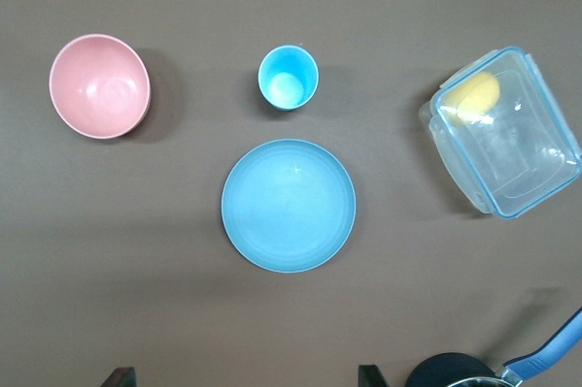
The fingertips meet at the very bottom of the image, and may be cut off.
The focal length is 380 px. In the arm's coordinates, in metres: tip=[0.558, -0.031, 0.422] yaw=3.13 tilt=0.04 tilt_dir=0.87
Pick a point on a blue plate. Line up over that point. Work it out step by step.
Blue plate: at (289, 194)
Spot straight below the gripper: (270, 232)
Gap right in the image ≈ 0.029 m
Gap up in the image ≈ 0.059 m
Image right, in the arm's axes = (cos(yaw), sin(yaw)) = (cos(3.13), sin(3.13)) = (-1.000, 0.012)
Image up, in the arm's axes = (-sin(yaw), cos(yaw)) = (-0.012, -1.000)
Move = gap right × image right + gap up × image up = 0.029 × (-1.000, 0.012) + 0.059 × (-0.012, -1.000) = (-0.030, -0.059) m
New position = tip + move = (0.558, -0.031) + (-0.030, -0.059) = (0.528, -0.090) m
Distance to move = √((-0.030)² + (-0.059)²) = 0.066 m
Lined up before the move (within 0.02 m)? 0.066 ≥ 0.02, so no
